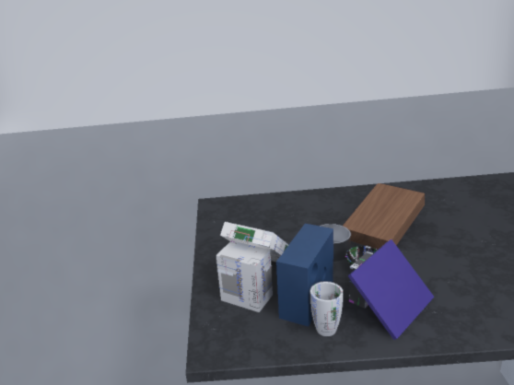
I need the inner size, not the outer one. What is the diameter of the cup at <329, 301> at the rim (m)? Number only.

0.058

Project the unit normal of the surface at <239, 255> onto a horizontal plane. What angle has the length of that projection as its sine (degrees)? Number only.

1

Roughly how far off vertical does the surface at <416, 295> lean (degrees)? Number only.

45

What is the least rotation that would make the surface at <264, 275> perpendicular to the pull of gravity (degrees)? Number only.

90

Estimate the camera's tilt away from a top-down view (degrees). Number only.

64

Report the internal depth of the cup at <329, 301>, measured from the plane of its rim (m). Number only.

0.101

